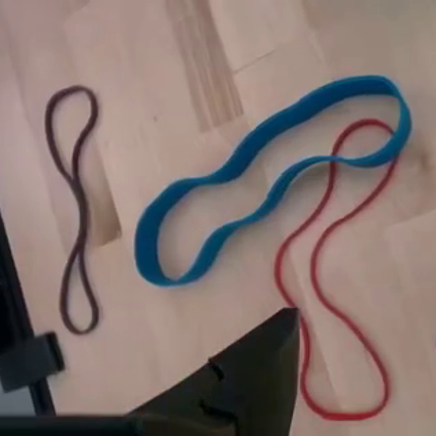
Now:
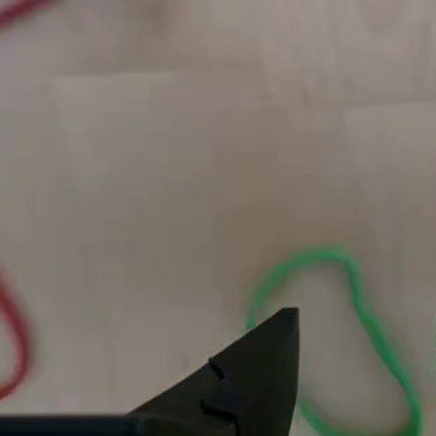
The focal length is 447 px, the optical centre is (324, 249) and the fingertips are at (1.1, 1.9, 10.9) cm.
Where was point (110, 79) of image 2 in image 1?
[415, 223]
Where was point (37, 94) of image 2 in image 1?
[380, 240]
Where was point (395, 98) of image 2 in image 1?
out of view
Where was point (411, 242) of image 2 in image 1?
out of view
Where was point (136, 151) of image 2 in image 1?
[435, 256]
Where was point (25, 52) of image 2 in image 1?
[372, 222]
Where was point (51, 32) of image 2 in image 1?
[383, 209]
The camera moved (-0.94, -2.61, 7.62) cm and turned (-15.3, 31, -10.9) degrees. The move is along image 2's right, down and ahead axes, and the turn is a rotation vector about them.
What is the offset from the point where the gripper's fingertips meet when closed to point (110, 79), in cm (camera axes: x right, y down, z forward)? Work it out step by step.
Same point in image 1: (415, 223)
Lens distortion: small
With the camera's turn undone = (415, 223) rotated by (15.3, -31, 10.9) degrees = (180, 87)
Parallax in x = 180 − 110 = 70 px
Pixels from centre = 180 − 324 = -144 px
Depth = (focal length × move right − pixels from centre × move ahead) ÷ parallax = (447 × (-0.94) − (-144) × 7.62) ÷ 70 = (-420.18 − (-1097.28)) ÷ 70 = 677.1 ÷ 70 = 9.7 cm
Right of the camera = (x − centre x) × depth ÷ focal length = (110 − 324) × 9.7 ÷ 447 = -4.6 cm
Down from the camera = (y − centre y) × depth ÷ focal length = (79 − 249) × 9.7 ÷ 447 = -3.7 cm
From the fingertips = (right, down, depth) − fingertips = (-4.6, -3.7, 9.7) − (1.1, 1.9, 10.9) = (-5.7, -5.6, -1.2) cm
Between the fingers? no
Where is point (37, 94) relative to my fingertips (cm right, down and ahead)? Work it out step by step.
Same point in image 1: (380, 240)
Lens distortion: small
With the camera's turn undone = (380, 240) rotated by (15.3, -31, 10.9) degrees = (137, 95)
Parallax in x = 137 − 37 = 100 px
Pixels from centre = 137 − 324 = -187 px
Depth = (focal length × move right − pixels from centre × move ahead) ÷ parallax = (447 × (-0.94) − (-187) × 7.62) ÷ 100 = (-420.18 − (-1424.94)) ÷ 100 = 1004.76 ÷ 100 = 10.0 cm
Right of the camera = (x − centre x) × depth ÷ focal length = (37 − 324) × 10.0 ÷ 447 = -6.4 cm
Down from the camera = (y − centre y) × depth ÷ focal length = (94 − 249) × 10.0 ÷ 447 = -3.5 cm
From the fingertips = (right, down, depth) − fingertips = (-6.4, -3.5, 10.0) − (1.1, 1.9, 10.9) = (-7.5, -5.4, -0.9) cm
Between the fingers? no
